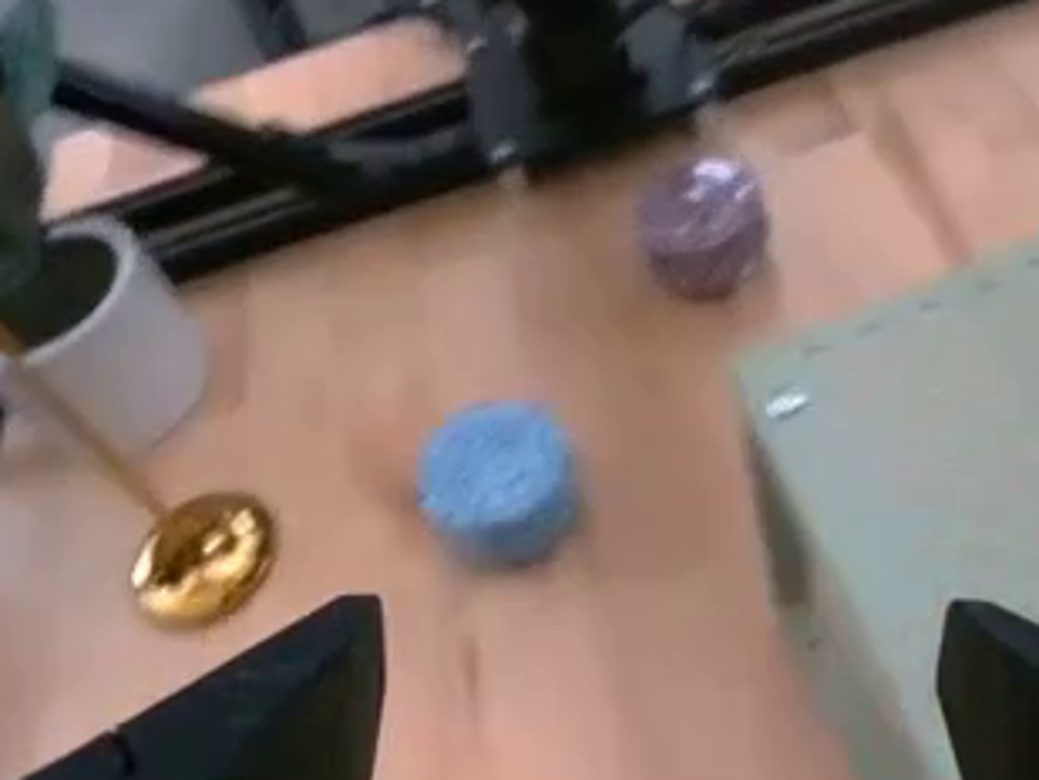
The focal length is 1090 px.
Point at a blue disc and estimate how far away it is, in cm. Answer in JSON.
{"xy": [499, 485], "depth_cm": 41.6}
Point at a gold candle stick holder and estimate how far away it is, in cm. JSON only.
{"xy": [210, 549], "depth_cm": 47.5}
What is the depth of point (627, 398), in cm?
47.7
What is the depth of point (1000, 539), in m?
0.25
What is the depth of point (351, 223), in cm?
59.6
